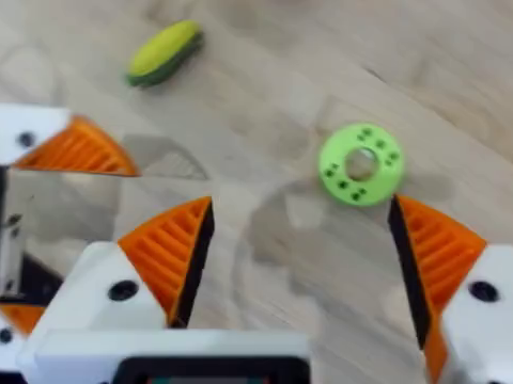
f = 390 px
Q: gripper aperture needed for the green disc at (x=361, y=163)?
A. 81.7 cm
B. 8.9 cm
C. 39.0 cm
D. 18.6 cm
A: B. 8.9 cm
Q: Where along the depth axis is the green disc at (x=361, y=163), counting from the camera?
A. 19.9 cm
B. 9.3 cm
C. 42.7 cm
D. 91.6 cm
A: C. 42.7 cm
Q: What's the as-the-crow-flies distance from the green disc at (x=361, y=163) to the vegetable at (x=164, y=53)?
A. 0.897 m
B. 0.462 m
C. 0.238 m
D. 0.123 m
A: C. 0.238 m
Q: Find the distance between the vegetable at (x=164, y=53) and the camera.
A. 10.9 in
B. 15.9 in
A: B. 15.9 in
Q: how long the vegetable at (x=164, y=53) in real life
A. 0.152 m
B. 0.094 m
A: B. 0.094 m
